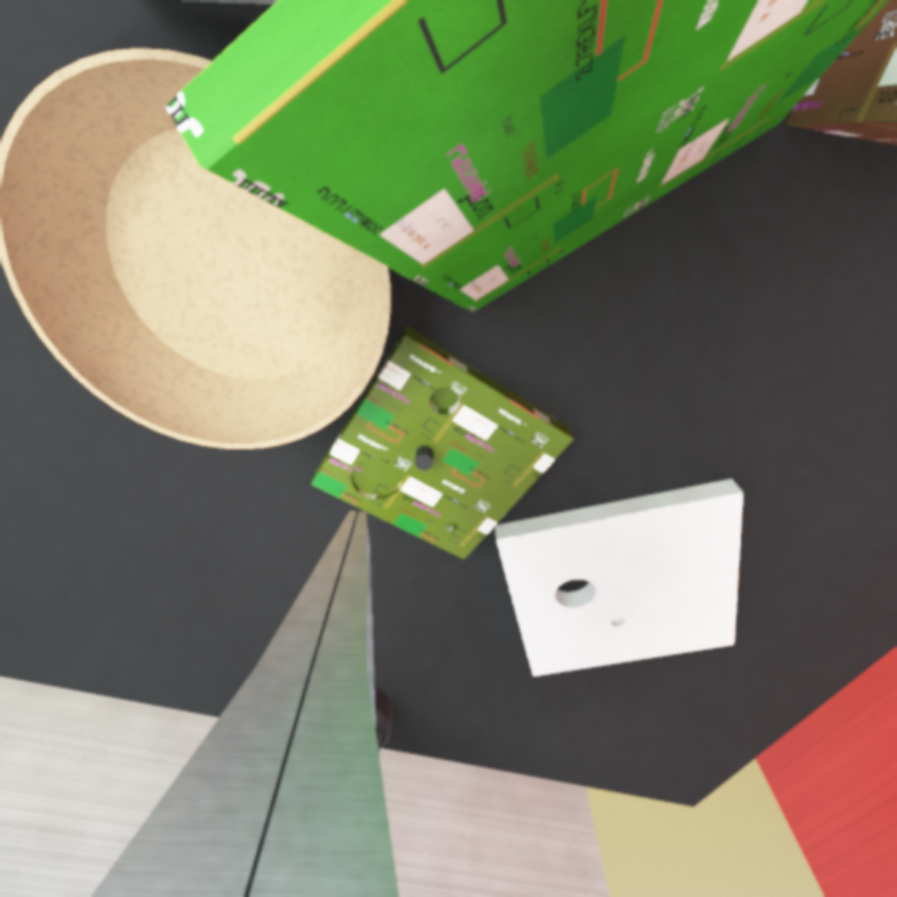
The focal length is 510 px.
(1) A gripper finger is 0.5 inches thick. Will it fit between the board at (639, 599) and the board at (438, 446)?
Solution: no
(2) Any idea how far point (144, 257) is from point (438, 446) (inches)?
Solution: 6.3
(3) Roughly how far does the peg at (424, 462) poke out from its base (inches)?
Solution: 0.4
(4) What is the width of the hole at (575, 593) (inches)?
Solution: 1.1
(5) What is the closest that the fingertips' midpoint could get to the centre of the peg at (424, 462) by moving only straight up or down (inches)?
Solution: 1.5
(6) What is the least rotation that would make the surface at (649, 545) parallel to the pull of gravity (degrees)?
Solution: 90
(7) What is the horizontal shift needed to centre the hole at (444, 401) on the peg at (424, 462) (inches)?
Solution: 1.3
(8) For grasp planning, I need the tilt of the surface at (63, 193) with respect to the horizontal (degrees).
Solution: 61
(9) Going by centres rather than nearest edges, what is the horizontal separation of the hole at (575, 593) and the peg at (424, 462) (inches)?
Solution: 5.7
